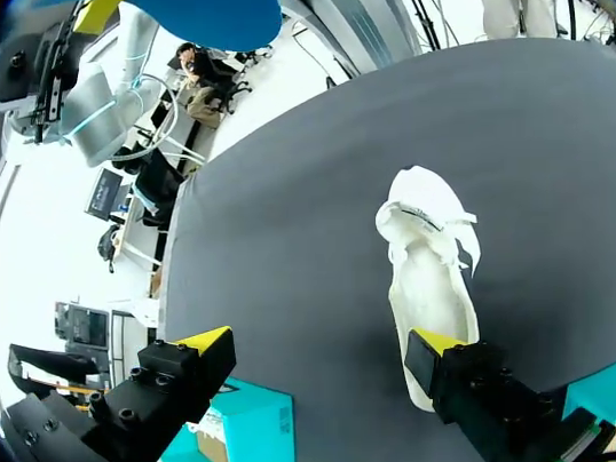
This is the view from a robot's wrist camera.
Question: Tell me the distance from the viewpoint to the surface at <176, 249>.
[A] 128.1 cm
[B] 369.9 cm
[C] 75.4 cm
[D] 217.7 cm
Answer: C

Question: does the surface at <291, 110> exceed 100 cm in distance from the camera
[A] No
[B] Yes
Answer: A

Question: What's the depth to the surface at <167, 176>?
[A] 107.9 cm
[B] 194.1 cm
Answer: B

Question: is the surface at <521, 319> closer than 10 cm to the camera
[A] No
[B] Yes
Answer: A

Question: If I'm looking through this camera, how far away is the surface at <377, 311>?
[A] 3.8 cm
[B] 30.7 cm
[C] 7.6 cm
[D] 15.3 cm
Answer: B

